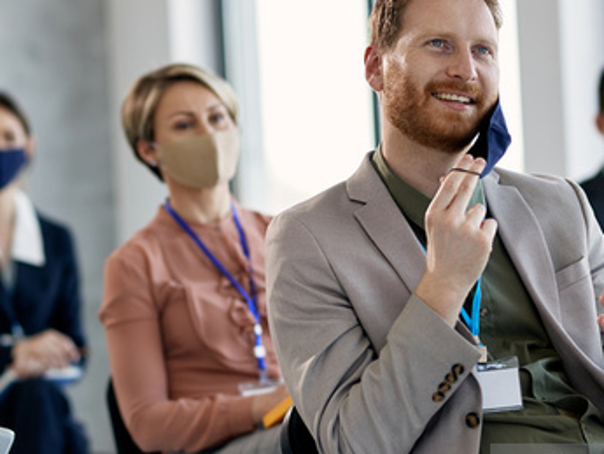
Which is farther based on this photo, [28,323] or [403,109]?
[28,323]

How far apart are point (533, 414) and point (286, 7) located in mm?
5237

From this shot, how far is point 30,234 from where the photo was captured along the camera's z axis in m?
5.34

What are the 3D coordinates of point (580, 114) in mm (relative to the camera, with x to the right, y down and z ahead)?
(1062, -428, 4887)

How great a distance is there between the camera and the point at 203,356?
3382mm

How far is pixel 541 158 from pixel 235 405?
2.29 meters

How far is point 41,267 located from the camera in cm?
532

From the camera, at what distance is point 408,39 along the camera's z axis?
2.38 meters

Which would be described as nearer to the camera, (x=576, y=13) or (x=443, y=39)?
(x=443, y=39)

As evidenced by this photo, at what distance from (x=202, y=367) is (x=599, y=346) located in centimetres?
132

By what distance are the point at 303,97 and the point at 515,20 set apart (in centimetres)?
217

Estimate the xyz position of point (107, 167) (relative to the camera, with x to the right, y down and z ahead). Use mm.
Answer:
(-1197, -367, 7668)

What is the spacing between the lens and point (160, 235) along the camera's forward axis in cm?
357

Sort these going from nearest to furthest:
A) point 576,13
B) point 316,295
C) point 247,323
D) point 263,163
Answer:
point 316,295 < point 247,323 < point 576,13 < point 263,163

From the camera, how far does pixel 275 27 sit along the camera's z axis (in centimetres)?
731

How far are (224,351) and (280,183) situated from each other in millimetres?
3878

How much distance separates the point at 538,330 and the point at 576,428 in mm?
192

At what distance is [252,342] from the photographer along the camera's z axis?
3.44 m

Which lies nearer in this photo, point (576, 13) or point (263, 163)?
point (576, 13)

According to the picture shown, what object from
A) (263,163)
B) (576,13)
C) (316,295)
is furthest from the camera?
(263,163)

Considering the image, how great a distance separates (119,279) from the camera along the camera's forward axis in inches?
131

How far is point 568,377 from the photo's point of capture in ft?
7.57

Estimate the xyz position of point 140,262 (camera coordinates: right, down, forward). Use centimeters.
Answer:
(-44, 10, 341)
